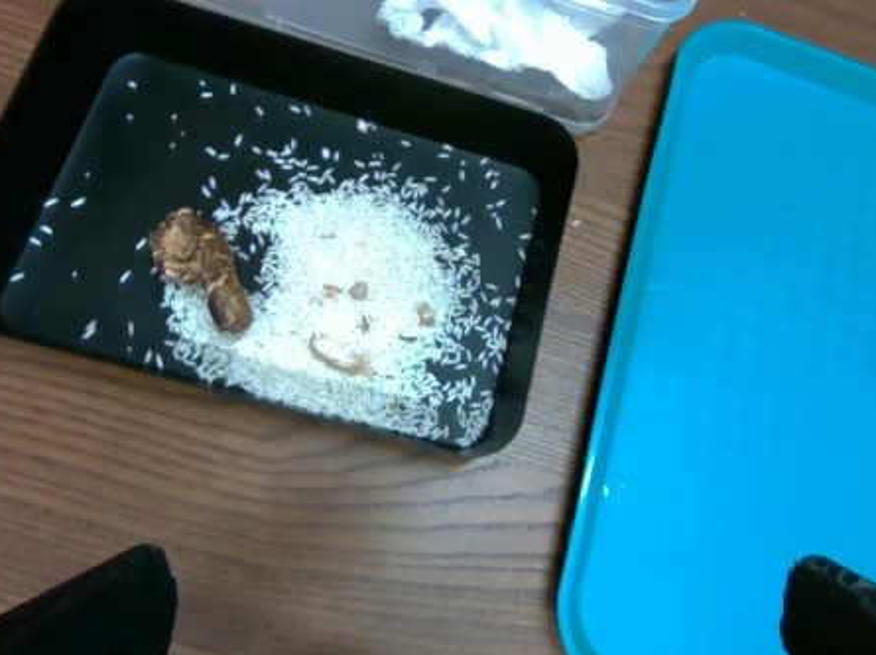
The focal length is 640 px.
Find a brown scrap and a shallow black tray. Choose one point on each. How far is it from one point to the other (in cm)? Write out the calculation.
Brown scrap: at (193, 256), depth: about 30.0 cm
Shallow black tray: at (36, 164), depth: about 31.2 cm
Gap in the image plane: about 9.7 cm
Depth gap = 31.2 - 30.0 = 1.2 cm
Distance = sqrt(gap in the image plane^2 + depth gap^2) = sqrt(9.7^2 + 1.2^2) = 9.8 cm
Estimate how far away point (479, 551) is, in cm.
32.0
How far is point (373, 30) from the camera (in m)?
0.358
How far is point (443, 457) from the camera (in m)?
0.328
